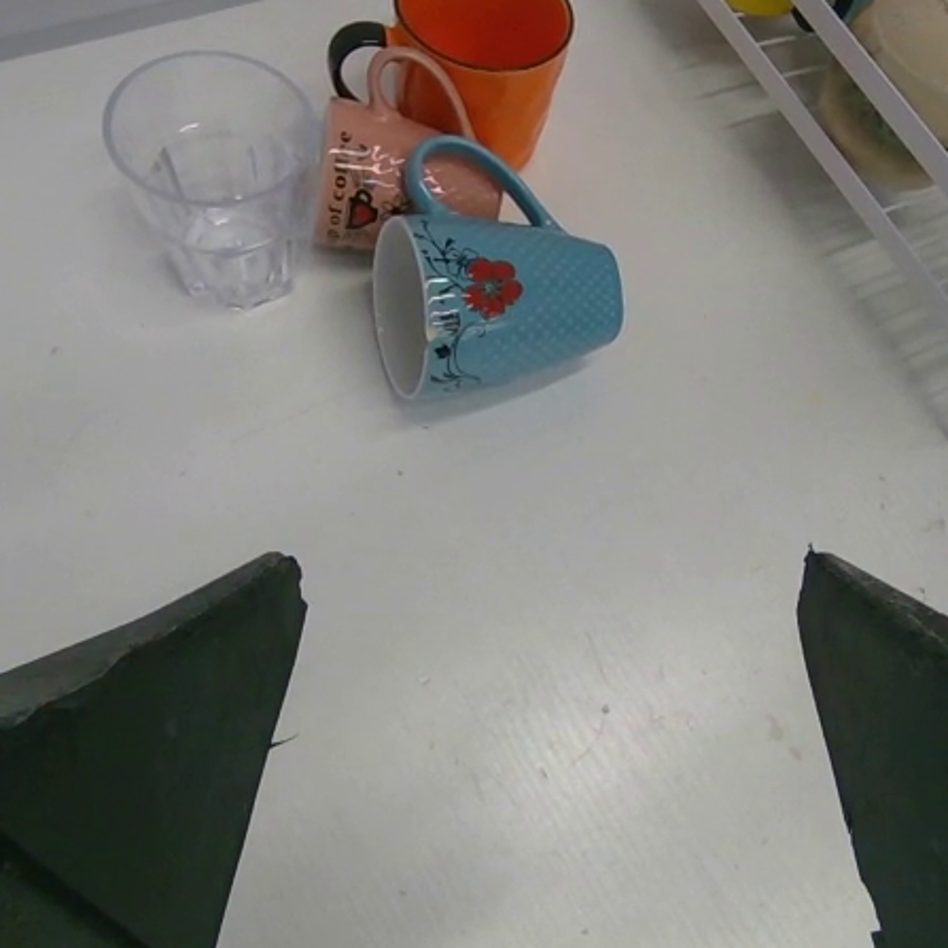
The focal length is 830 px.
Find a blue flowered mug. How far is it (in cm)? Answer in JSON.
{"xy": [482, 302], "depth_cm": 35.1}
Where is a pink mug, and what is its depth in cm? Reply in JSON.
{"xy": [370, 136], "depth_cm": 38.1}
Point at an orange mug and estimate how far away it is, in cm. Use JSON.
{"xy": [482, 13], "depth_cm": 44.4}
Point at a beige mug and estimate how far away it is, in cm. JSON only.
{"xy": [944, 30], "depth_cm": 40.0}
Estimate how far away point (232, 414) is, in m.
0.388
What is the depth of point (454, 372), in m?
0.360
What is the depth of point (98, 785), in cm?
8.3
